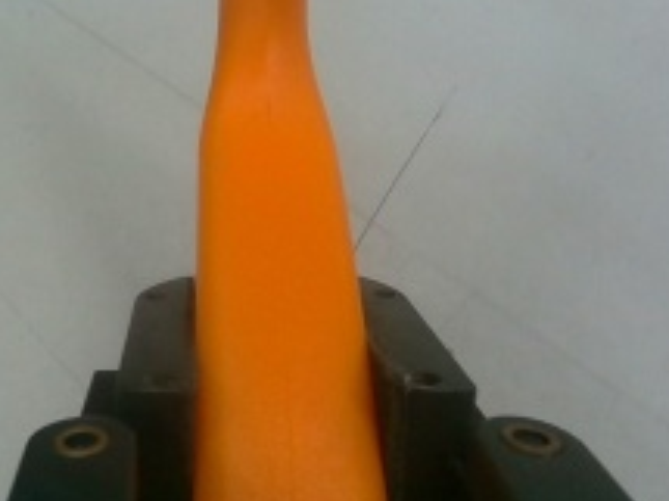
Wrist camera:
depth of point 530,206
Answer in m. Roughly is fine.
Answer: 0.20
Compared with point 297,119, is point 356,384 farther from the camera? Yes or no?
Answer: No.
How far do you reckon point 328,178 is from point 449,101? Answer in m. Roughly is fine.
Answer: 0.13
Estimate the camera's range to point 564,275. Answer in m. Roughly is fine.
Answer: 0.19
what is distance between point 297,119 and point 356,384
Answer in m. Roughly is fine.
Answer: 0.05
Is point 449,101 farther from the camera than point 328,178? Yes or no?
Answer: Yes.
